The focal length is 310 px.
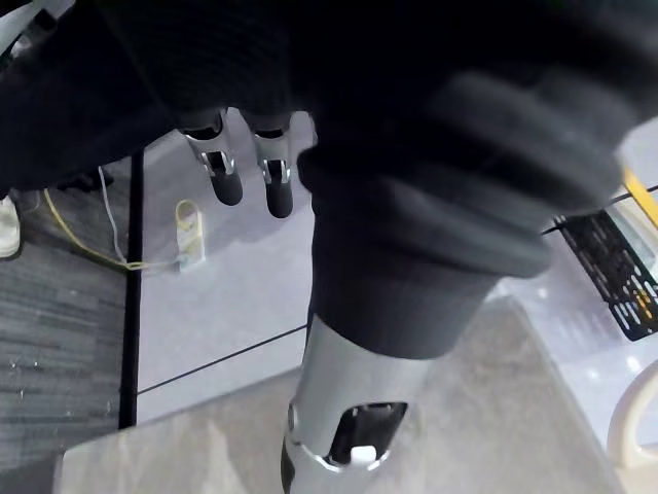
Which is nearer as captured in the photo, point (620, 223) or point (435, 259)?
point (435, 259)

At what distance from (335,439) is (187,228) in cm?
89.5

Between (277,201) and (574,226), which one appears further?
(574,226)

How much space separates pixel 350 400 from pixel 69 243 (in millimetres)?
1011

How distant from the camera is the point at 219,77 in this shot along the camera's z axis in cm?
5.7

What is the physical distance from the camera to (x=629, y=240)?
36.4 centimetres

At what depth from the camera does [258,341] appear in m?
0.65

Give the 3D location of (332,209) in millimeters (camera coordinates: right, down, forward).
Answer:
(-1, -10, 64)

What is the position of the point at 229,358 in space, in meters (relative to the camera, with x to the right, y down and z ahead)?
(-0.230, 0.223, 0.664)

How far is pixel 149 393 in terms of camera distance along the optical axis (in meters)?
0.73

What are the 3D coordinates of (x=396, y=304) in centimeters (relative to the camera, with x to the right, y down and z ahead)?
(1.2, 1.0, 6.3)

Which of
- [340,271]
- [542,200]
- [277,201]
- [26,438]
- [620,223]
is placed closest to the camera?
[542,200]

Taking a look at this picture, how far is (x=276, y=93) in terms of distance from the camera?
2.54 inches

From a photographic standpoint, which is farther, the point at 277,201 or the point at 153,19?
the point at 277,201

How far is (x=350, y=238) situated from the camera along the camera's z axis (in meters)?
0.06

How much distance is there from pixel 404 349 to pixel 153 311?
35.37 inches

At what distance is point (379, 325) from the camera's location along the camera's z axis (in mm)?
70

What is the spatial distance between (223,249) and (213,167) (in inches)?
27.19

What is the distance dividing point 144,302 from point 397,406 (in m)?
0.93

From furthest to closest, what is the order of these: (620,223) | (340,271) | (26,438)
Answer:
(26,438), (620,223), (340,271)

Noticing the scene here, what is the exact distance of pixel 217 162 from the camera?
5.32 inches

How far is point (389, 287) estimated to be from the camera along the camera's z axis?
0.06 metres

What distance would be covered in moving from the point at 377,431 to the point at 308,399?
21 mm
